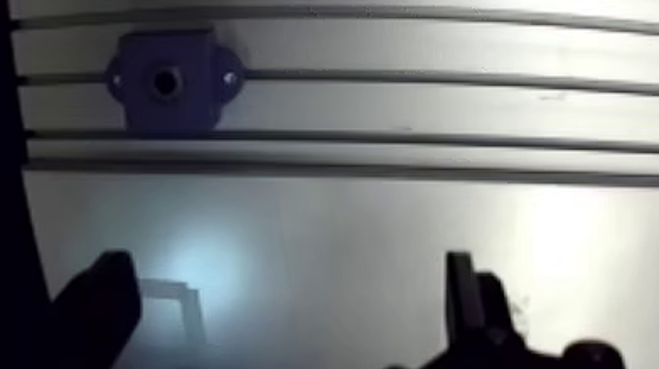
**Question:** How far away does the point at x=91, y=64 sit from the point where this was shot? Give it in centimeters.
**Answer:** 51.6 centimetres

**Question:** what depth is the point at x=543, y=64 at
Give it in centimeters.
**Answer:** 47.2 centimetres

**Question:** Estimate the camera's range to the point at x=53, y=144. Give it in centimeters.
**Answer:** 54.9 centimetres

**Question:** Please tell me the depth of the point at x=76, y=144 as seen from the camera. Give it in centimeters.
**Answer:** 54.6 centimetres

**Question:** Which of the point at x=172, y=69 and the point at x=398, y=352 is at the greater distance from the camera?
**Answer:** The point at x=398, y=352

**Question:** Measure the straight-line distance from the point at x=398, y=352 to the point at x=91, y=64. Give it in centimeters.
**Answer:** 37.2 centimetres

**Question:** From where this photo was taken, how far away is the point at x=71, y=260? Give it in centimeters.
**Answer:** 58.1 centimetres

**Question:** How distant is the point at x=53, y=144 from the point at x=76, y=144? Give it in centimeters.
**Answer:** 2.6 centimetres

